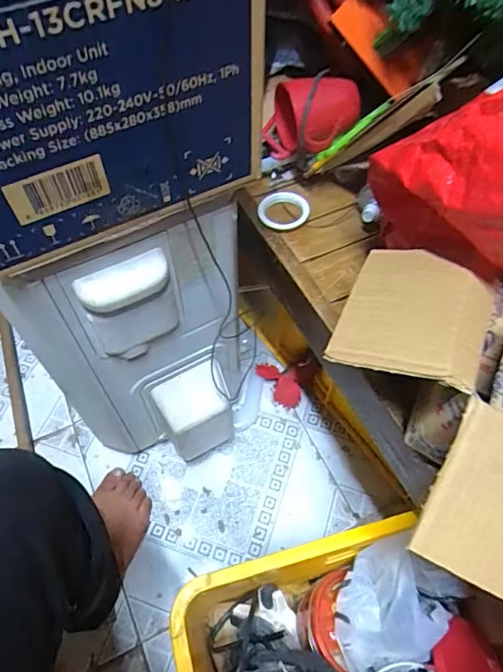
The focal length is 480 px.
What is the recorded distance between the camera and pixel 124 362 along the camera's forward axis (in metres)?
0.652

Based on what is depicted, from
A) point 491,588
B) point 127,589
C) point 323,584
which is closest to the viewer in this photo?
point 491,588

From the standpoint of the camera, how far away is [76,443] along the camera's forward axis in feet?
3.092

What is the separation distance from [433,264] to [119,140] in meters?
0.297

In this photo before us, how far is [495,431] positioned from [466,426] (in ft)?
0.070

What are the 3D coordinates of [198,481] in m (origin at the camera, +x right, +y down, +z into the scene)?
(-0.097, 0.267, 0.890)

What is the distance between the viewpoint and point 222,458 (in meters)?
0.913

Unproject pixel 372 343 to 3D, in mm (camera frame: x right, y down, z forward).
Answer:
(106, 7, 423)

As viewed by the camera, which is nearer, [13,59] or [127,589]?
[13,59]

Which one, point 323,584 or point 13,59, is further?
point 323,584

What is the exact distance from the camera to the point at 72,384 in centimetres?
68.7

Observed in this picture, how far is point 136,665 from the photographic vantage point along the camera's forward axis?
0.741 metres

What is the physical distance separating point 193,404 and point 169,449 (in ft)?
0.697

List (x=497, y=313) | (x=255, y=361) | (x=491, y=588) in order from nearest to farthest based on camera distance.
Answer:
(x=491, y=588) → (x=497, y=313) → (x=255, y=361)

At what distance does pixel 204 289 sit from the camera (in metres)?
0.615

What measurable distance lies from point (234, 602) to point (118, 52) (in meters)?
0.716

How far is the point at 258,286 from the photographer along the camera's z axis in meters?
0.738

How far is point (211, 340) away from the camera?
0.707 meters

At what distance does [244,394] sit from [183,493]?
0.723 feet

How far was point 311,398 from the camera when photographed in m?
0.977

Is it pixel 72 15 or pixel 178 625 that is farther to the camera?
pixel 178 625

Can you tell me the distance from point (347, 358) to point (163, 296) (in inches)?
9.14

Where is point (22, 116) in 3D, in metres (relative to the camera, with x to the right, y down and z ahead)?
(-0.156, -0.150, 0.331)
